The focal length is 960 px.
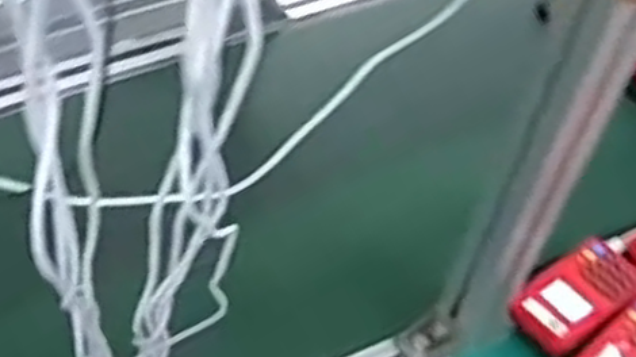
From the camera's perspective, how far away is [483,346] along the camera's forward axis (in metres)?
0.866

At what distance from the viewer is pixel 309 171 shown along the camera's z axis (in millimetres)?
880

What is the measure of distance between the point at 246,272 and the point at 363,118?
0.180 meters

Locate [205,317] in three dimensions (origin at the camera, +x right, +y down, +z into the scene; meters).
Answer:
(-0.064, 0.078, 0.535)

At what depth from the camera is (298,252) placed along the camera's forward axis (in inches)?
35.45

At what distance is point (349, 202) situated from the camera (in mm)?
886

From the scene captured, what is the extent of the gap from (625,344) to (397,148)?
251 mm

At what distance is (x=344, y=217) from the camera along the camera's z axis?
88.9cm

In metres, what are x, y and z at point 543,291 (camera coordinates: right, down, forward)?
(0.197, 0.101, 0.877)

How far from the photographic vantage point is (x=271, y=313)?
908 millimetres

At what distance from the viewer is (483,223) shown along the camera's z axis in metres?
0.758

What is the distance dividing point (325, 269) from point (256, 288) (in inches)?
2.65

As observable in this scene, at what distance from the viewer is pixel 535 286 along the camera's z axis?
2.881 feet

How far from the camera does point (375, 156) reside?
87.0 centimetres

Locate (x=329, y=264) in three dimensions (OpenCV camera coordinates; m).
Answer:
(0.010, 0.081, 0.903)
